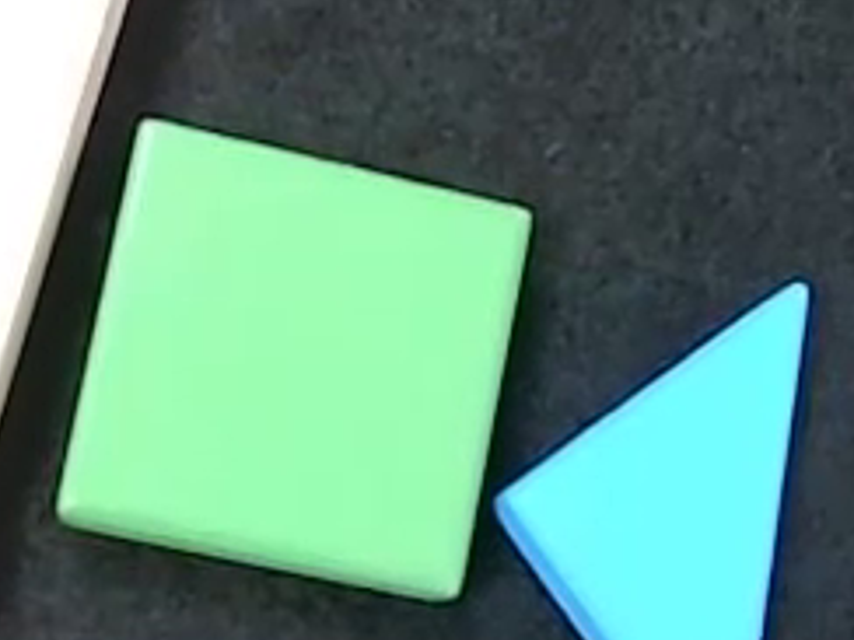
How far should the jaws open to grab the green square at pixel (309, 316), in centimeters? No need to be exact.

~4 cm

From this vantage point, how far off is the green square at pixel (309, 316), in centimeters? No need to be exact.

~14 cm

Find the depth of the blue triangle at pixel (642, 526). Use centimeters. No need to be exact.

~15 cm

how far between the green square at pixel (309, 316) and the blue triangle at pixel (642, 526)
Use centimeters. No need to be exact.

~4 cm

